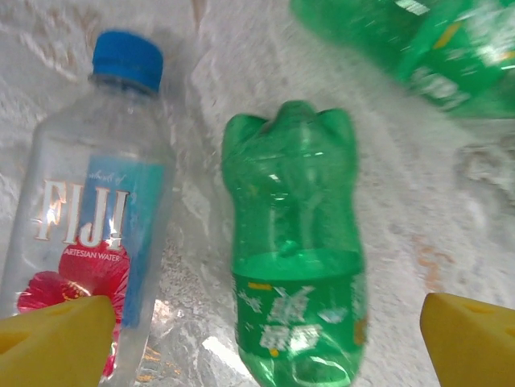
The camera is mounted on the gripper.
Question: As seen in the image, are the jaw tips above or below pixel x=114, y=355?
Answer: In the image, the jaw tips are above pixel x=114, y=355.

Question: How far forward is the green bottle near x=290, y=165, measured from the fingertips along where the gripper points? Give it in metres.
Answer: 0.046 m ahead.

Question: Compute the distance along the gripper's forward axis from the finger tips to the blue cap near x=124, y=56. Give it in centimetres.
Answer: Close to 8.2 cm.

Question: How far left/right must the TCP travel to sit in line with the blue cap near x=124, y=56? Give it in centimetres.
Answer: Approximately 6.3 cm to the left.

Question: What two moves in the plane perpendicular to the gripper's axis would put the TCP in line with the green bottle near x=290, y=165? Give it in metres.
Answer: Move 0.010 m to the right and 0.029 m up.

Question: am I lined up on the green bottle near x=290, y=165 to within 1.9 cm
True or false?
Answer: false

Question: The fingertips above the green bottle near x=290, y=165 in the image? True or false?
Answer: False.

